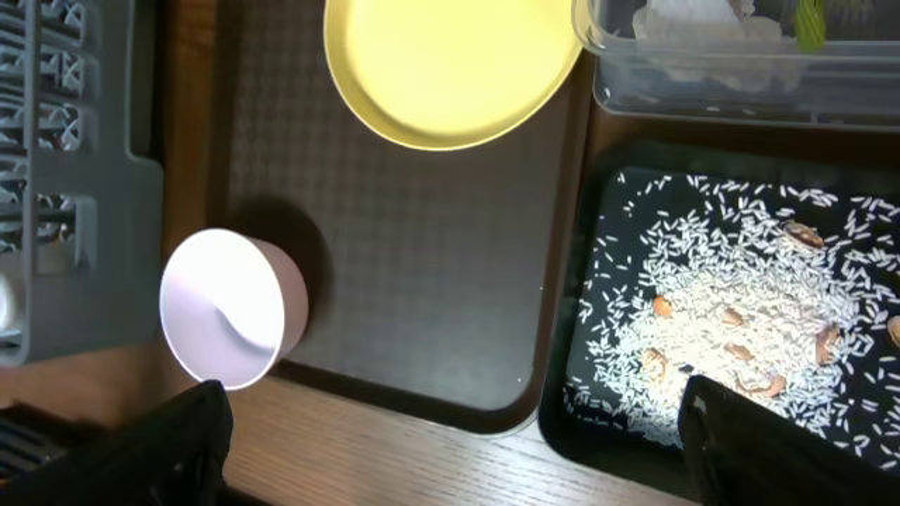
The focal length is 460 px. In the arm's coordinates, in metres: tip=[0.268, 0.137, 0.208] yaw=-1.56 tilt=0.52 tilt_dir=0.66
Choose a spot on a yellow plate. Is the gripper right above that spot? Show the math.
Yellow plate: at (447, 68)
Spot straight below the gripper: (555, 301)
Gap right in the image ≈ -0.074 m
Gap up in the image ≈ 0.157 m
Image right, in the arm's axes = (cos(yaw), sin(yaw)) = (cos(-1.56), sin(-1.56)) = (0.011, -1.000)
Image up, in the arm's axes = (-sin(yaw), cos(yaw)) = (1.000, 0.011)
Move = gap right × image right + gap up × image up = -0.074 × (0.011, -1.000) + 0.157 × (1.000, 0.011) = (0.156, 0.076) m
Target = tip + move = (0.268, 0.137) + (0.156, 0.076) = (0.424, 0.213) m
Length of the move = √(0.156² + 0.076²) = 0.174 m
Lined up (within 0.02 m)? 0.174 ≥ 0.02, so no
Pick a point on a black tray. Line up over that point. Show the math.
Black tray: at (616, 451)
Spot straight below the gripper: (555, 301)
Gap right in the image ≈ 0.038 m
Gap up in the image ≈ -0.093 m
Image right, in the arm's axes = (cos(yaw), sin(yaw)) = (cos(-1.56), sin(-1.56)) = (0.011, -1.000)
Image up, in the arm's axes = (-sin(yaw), cos(yaw)) = (1.000, 0.011)
Move = gap right × image right + gap up × image up = 0.038 × (0.011, -1.000) + (-0.093) × (1.000, 0.011) = (-0.093, -0.039) m
Target = tip + move = (0.268, 0.137) + (-0.093, -0.039) = (0.175, 0.098) m
Length of the move = √((-0.093)² + (-0.039)²) = 0.101 m
Lined up to begin with (within 0.02 m)? 0.101 ≥ 0.02, so no
